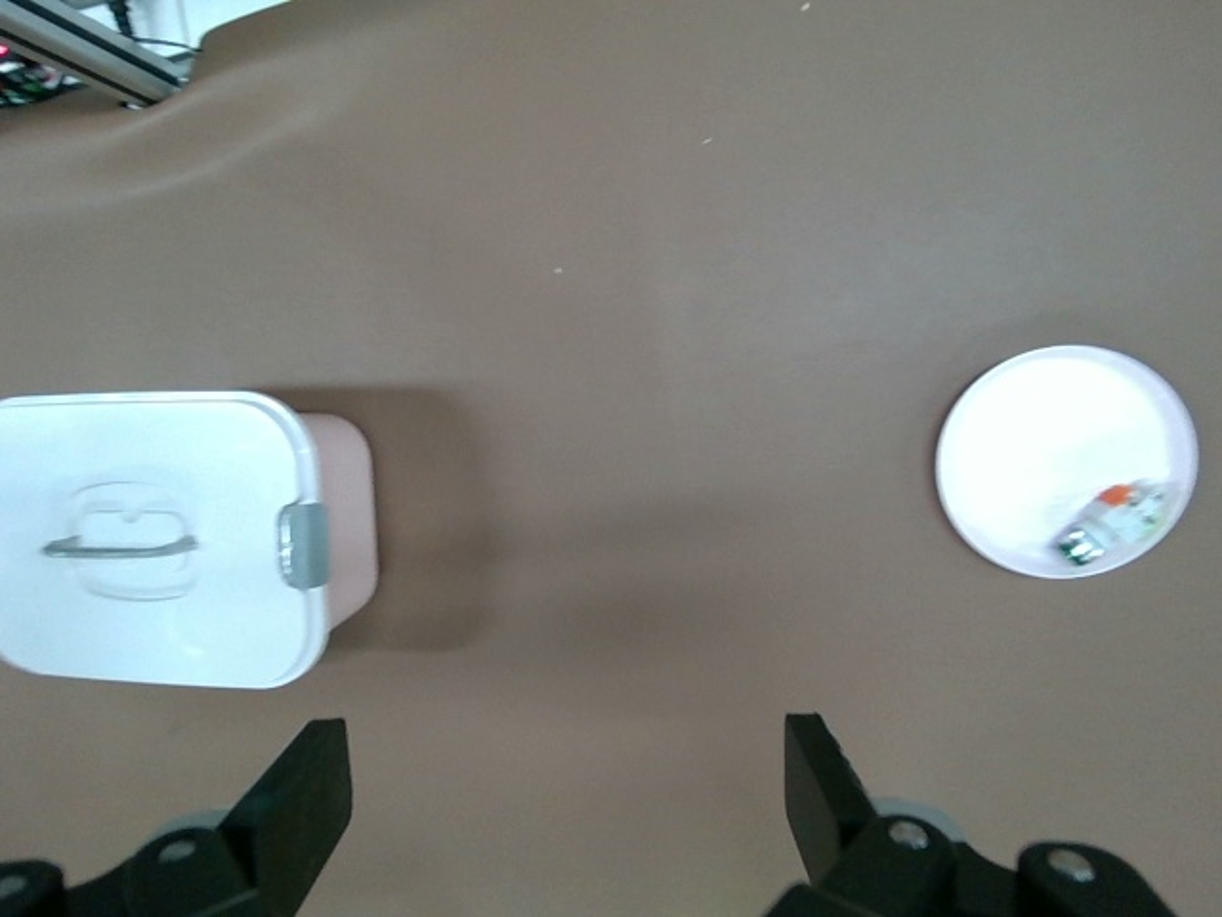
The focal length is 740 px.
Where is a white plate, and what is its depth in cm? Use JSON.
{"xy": [1058, 425], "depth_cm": 58.6}
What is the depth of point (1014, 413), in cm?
59.2
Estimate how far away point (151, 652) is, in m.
0.610
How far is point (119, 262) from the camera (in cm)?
75.5
